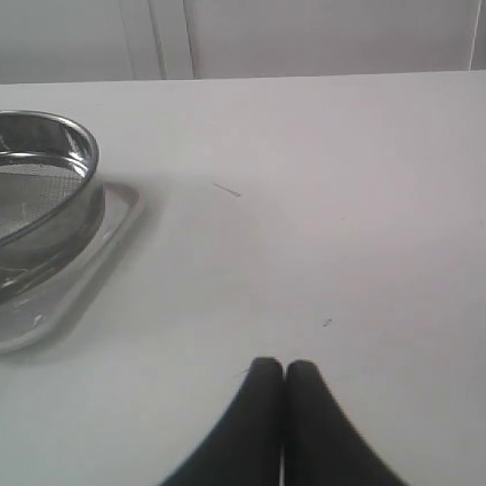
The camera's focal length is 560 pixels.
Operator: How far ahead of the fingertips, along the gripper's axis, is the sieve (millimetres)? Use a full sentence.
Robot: Projected onto the approach axis, the distance from the fingertips to the sieve comes to 355 millimeters.
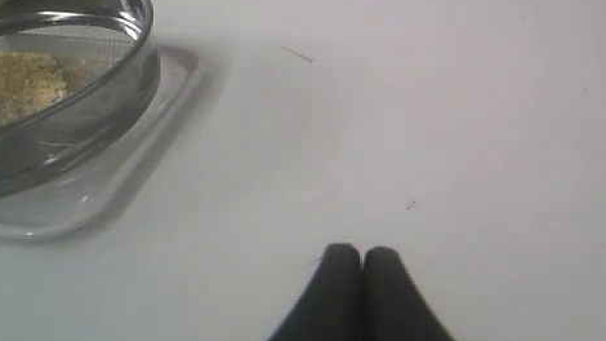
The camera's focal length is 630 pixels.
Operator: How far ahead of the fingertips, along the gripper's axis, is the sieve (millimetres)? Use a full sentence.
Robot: Projected onto the approach axis, the distance from the fingertips to the sieve comes to 388 millimeters.
